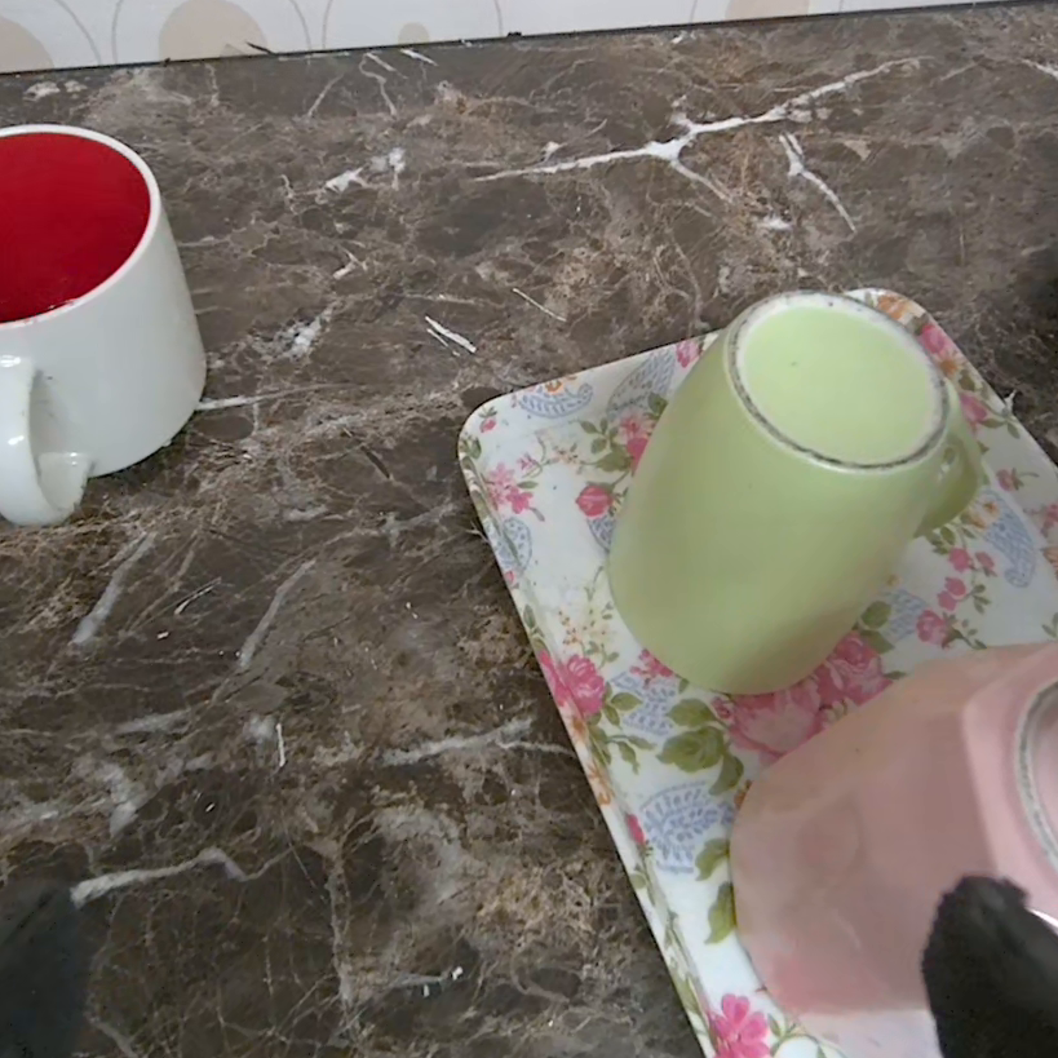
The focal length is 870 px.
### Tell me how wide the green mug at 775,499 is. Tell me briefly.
7.3 cm, roughly.

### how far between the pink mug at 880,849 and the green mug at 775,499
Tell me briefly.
About 7.5 cm apart.

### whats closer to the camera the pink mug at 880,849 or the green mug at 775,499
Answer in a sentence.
Pretty sure it's the pink mug.

